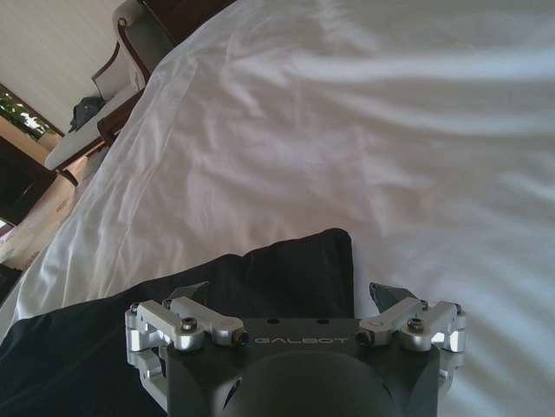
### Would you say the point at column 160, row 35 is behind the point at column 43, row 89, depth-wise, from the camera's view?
no

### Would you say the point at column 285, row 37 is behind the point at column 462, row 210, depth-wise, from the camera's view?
yes

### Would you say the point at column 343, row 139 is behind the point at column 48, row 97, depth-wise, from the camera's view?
no

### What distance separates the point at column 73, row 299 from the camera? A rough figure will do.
531 mm

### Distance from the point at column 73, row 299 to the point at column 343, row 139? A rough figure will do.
476 mm

